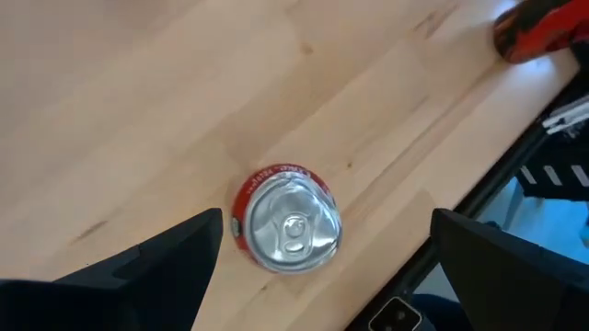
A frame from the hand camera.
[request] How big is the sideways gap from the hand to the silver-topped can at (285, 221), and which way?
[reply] Left by 16 mm
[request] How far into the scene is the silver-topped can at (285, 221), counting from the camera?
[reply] About 159 mm
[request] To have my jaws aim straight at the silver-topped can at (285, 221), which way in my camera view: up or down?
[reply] Down
